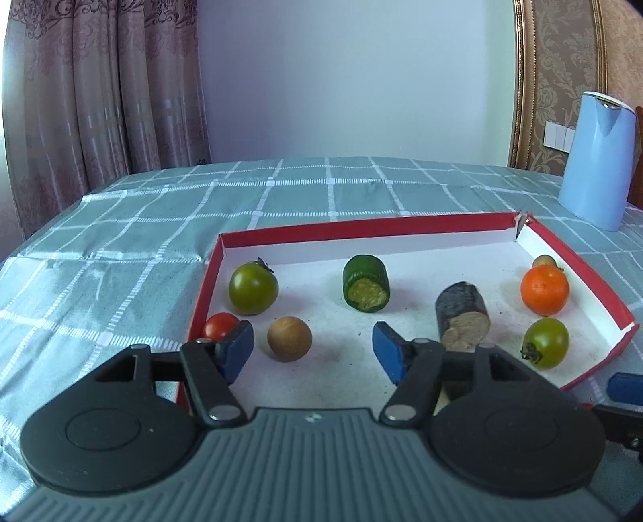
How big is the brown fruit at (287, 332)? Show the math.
True span ≈ 2.7 cm
Edges: (281, 317), (298, 359)
Span in pixels = √((298 − 281)² + (359 − 317)²) = 45 px
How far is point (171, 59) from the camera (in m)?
0.91
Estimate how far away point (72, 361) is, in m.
0.16
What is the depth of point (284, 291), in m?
0.23
